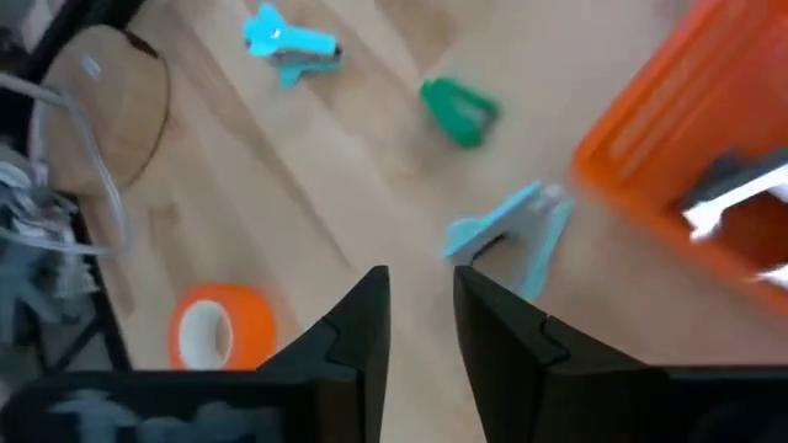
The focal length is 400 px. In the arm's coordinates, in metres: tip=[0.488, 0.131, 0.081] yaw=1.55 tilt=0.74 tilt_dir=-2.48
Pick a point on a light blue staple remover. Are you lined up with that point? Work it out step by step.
Light blue staple remover: pixel (517, 234)
Where the gripper would land if lowered vertically: (507, 292)
Offset right in the picture ≈ 0.007 m
Offset up in the picture ≈ 0.025 m
Picture right, in the arm's axes = (cos(yaw), sin(yaw)) = (cos(1.55), sin(1.55)) = (0.021, 1.000)
Picture up, in the arm's axes = (-sin(yaw), cos(yaw)) = (-1.000, 0.021)
Move = offset right · picture right + offset up · picture up = 0.007 · (0.021, 1.000) + 0.025 · (-1.000, 0.021) = (-0.025, 0.008) m
New position = tip + move = (0.488, 0.131) + (-0.025, 0.008) = (0.463, 0.139) m
Distance to move = √((-0.025)² + 0.008²) = 0.026 m
Lined up (within 0.02 m)? 0.026 ≥ 0.02, so no
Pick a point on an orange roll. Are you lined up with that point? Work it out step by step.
Orange roll: pixel (217, 326)
Where the gripper would land if lowered vertically: (507, 292)
Offset right in the picture ≈ -0.170 m
Offset up in the picture ≈ -0.020 m
Picture right, in the arm's axes = (cos(yaw), sin(yaw)) = (cos(1.55), sin(1.55)) = (0.021, 1.000)
Picture up, in the arm's axes = (-sin(yaw), cos(yaw)) = (-1.000, 0.021)
Move = offset right · picture right + offset up · picture up = -0.170 · (0.021, 1.000) + (-0.020) · (-1.000, 0.021) = (0.016, -0.170) m
New position = tip + move = (0.488, 0.131) + (0.016, -0.170) = (0.504, -0.039) m
Distance to move = √(0.016² + (-0.170)²) = 0.171 m
Lined up (within 0.02 m)? 0.171 ≥ 0.02, so no
